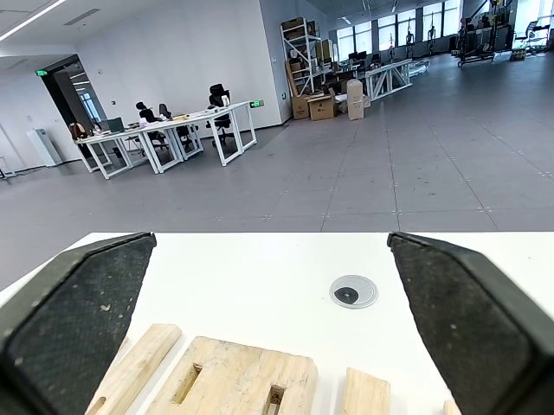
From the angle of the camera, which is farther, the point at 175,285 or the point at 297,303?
the point at 175,285

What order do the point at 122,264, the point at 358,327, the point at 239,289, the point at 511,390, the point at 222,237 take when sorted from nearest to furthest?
the point at 511,390 → the point at 122,264 → the point at 358,327 → the point at 239,289 → the point at 222,237

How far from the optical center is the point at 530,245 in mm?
332

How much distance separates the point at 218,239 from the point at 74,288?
1.535 feet

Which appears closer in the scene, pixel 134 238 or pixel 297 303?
pixel 134 238

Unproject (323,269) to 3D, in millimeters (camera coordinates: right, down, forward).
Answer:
(72, 64, 381)

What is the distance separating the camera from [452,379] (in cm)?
6.4

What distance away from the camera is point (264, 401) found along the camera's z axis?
0.722 feet

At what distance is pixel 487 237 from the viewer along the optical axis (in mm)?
361

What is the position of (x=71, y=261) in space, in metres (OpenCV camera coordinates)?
(-0.049, 0.009, 0.064)

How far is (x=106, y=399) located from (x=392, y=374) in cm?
27.5

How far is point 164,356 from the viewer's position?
0.305 meters

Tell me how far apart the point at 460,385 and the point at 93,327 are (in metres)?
0.089

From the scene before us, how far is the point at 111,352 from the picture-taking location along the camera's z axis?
0.230 ft

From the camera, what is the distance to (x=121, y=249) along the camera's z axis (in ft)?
0.254

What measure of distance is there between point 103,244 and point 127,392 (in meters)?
0.268

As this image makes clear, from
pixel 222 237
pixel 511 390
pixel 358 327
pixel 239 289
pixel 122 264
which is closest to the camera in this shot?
pixel 511 390

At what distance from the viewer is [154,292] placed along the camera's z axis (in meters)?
0.422

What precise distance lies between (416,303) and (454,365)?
19mm

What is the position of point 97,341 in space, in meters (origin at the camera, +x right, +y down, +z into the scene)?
(-0.044, 0.029, 0.066)

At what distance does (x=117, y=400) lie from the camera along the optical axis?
0.254 meters

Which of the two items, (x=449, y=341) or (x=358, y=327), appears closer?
(x=449, y=341)
